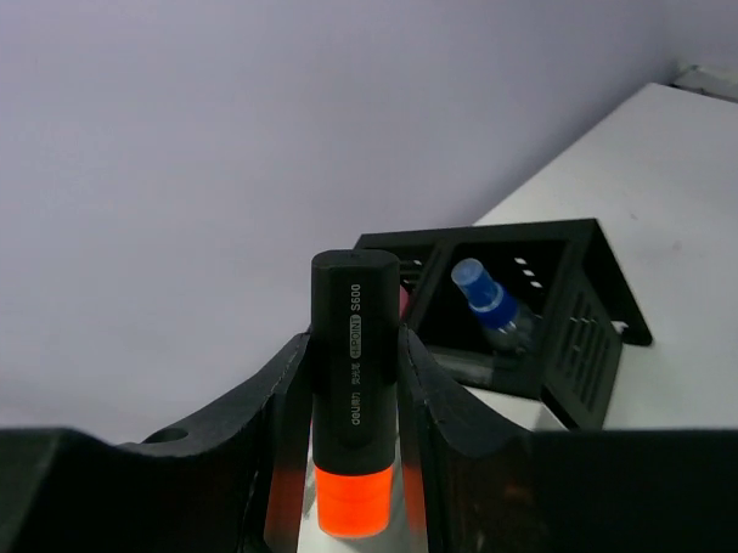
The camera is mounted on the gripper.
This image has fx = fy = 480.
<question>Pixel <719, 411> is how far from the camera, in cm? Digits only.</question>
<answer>27.9</answer>
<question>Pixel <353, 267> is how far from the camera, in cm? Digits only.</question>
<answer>12.9</answer>
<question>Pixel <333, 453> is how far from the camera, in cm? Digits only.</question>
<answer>14.8</answer>
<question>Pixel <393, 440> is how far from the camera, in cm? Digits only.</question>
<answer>15.2</answer>
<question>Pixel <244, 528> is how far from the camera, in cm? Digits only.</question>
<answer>6.4</answer>
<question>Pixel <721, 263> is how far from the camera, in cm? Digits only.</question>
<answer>33.4</answer>
